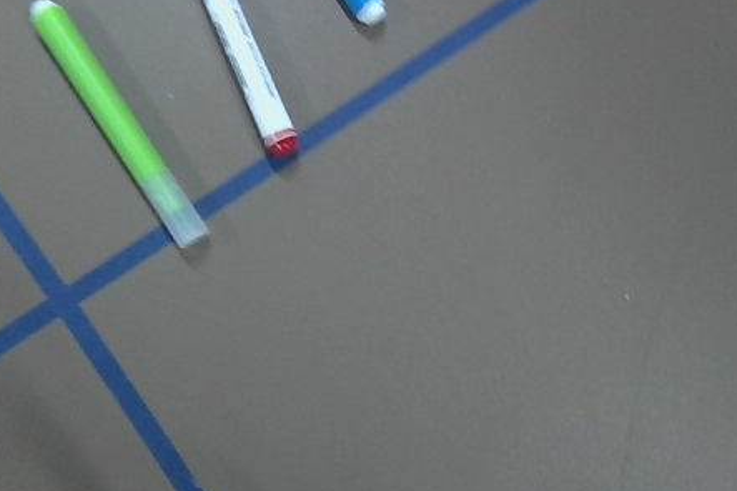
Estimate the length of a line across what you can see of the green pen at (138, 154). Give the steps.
Real span ≈ 13.6 cm
Opposite edges: (38, 1), (195, 242)
Span in the image = √((195 - 38)² + (242 - 1)²) = 288 px
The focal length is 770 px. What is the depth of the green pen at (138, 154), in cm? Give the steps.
Depth = focal length · real span / span in the image = 770 · 13.6 / 288 = 36.4 cm
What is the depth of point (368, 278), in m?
0.37
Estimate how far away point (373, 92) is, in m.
0.39
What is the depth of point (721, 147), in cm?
40.0
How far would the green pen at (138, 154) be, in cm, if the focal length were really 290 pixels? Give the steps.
Depth = focal length · real span / span in the image = 290 · 13.6 / 288 = 13.7 cm
